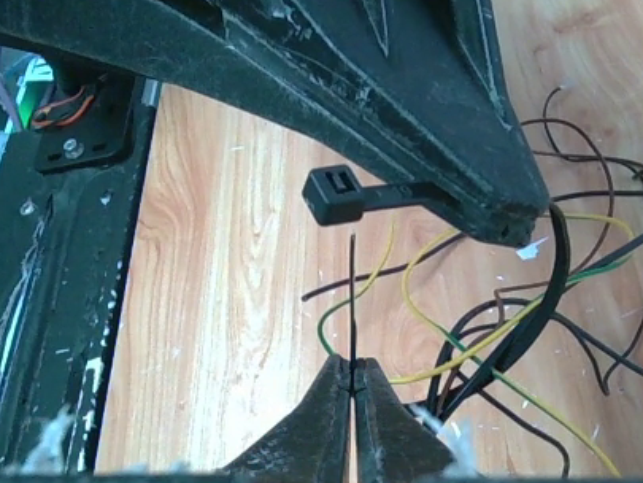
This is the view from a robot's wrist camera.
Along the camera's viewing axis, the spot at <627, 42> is 0.36 meters out.
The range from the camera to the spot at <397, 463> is 0.08 meters.
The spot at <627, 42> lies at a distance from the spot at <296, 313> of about 0.25 meters.
